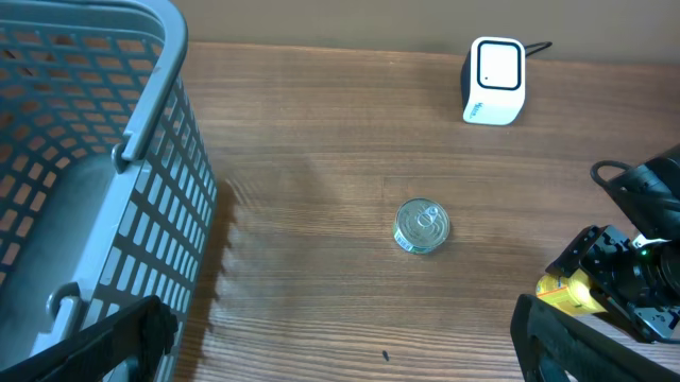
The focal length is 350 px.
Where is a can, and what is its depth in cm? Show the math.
Position in the image: (421, 221)
Opposite edges: (393, 226), (448, 226)
Apparent size = 448 − 393 = 55 px
True size ≈ 7.6 cm
Depth = focal length × true size ÷ apparent size = 350 × 7.6 ÷ 55 = 48.4 cm
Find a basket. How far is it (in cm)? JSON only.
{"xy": [107, 132], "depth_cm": 46.0}
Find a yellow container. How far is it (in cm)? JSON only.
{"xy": [563, 292], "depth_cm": 38.0}
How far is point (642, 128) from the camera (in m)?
0.598
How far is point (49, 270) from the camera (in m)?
0.439
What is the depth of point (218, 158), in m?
0.555
